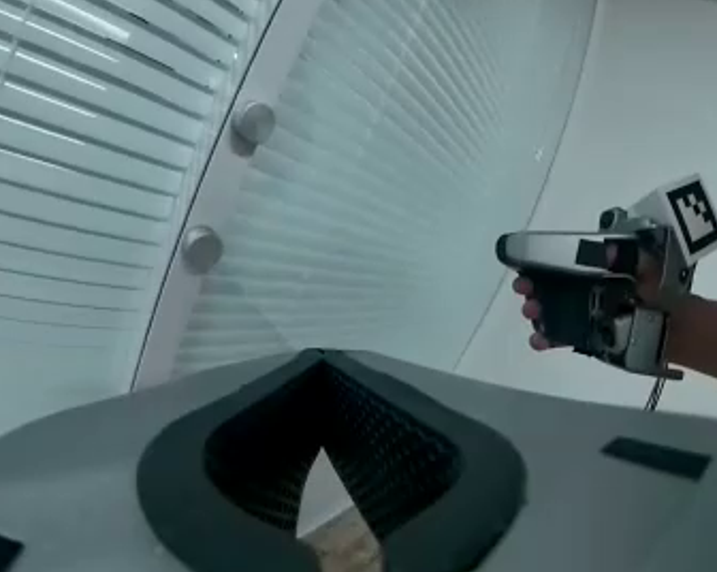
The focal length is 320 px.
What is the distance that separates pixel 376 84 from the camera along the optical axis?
31.9cm

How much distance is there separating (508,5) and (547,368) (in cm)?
114.9

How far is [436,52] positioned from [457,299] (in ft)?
2.09

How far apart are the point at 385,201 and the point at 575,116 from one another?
3.711 ft

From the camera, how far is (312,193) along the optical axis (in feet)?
1.09

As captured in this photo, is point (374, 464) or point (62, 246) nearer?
point (374, 464)

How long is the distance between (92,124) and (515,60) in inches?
29.66

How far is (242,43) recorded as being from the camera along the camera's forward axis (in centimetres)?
19.8

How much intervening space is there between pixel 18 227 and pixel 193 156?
150 mm

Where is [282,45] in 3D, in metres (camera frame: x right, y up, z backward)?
(-0.061, 0.200, -0.215)

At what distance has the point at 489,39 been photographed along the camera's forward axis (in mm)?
444

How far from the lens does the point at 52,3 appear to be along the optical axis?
9.5 centimetres

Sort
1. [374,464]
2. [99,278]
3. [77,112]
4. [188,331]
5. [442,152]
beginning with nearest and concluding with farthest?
[374,464], [77,112], [99,278], [188,331], [442,152]

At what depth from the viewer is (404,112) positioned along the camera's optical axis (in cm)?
37.5

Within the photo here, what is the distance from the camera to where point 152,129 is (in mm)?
199

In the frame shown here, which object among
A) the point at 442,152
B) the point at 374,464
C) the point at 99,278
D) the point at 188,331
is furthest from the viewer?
the point at 442,152

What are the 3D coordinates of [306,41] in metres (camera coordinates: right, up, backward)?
(-0.043, 0.217, -0.230)

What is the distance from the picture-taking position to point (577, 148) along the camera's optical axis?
3.429ft

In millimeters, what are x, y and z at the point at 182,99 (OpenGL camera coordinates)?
(-140, 144, -202)

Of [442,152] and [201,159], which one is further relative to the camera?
[442,152]

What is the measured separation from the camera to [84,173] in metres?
0.18

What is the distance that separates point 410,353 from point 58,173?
2.480ft

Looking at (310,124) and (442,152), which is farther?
(442,152)
